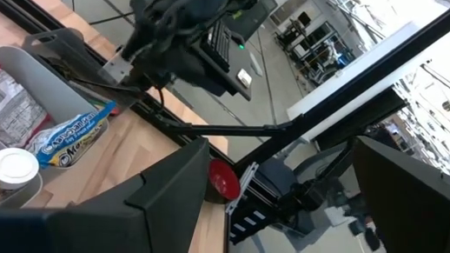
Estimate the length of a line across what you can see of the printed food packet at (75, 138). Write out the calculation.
Real span ≈ 5.2 cm
Endpoints: (68, 120), (82, 154)
Span in pixels = √((82 - 68)² + (154 - 120)²) = 37 px
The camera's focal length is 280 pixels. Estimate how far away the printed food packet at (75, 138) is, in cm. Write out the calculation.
Distance = focal length × real span / span in pixels = 280 × 5.2 / 37 = 39.4 cm
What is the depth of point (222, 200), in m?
0.66
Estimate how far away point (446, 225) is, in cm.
6.1
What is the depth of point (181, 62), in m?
0.41
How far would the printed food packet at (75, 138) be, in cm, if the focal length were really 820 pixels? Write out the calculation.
Distance = focal length × real span / span in pixels = 820 × 5.2 / 37 = 115.2 cm
